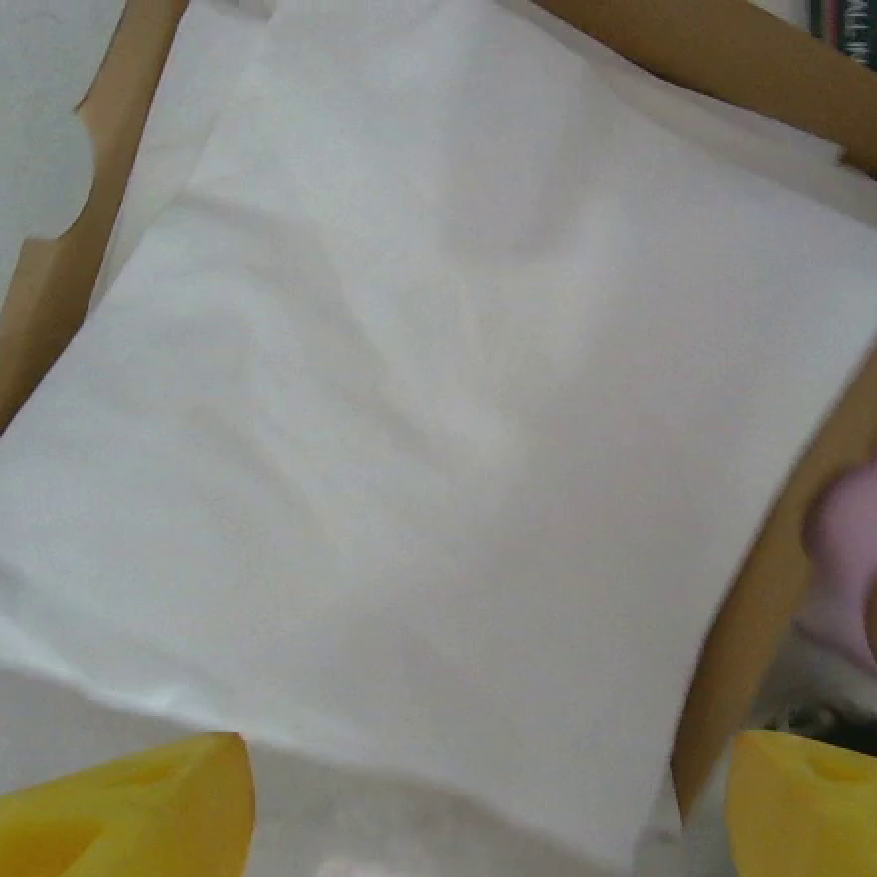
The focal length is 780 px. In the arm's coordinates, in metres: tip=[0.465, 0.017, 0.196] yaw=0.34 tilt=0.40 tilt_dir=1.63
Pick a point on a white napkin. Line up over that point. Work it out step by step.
White napkin: at (398, 468)
Spot straight below the gripper: (431, 575)
Error right in the image ≈ -0.009 m
Error up in the image ≈ 0.030 m
Image right, in the arm's axes = (cos(yaw), sin(yaw)) = (cos(0.34), sin(0.34)) = (0.943, 0.333)
Image up, in the arm's axes = (-sin(yaw), cos(yaw)) = (-0.333, 0.943)
Move = error right × image right + error up × image up = -0.009 × (0.943, 0.333) + 0.030 × (-0.333, 0.943) = (-0.018, 0.025) m
New position = tip + move = (0.465, 0.017) + (-0.018, 0.025) = (0.447, 0.042) m
Distance to move = √((-0.018)² + 0.025²) = 0.031 m
Lined up already (within 0.02 m)? 0.031 ≥ 0.02, so no
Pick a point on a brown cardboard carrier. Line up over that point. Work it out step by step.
Brown cardboard carrier: at (728, 50)
Spot straight below the gripper: (431, 575)
Error right in the image ≈ 0.084 m
Error up in the image ≈ 0.144 m
Image right, in the arm's axes = (cos(yaw), sin(yaw)) = (cos(0.34), sin(0.34)) = (0.943, 0.333)
Image up, in the arm's axes = (-sin(yaw), cos(yaw)) = (-0.333, 0.943)
Move = error right × image right + error up × image up = 0.084 × (0.943, 0.333) + 0.144 × (-0.333, 0.943) = (0.031, 0.164) m
New position = tip + move = (0.465, 0.017) + (0.031, 0.164) = (0.496, 0.181) m
Distance to move = √(0.031² + 0.164²) = 0.167 m
Lined up already (within 0.02 m)? 0.167 ≥ 0.02, so no
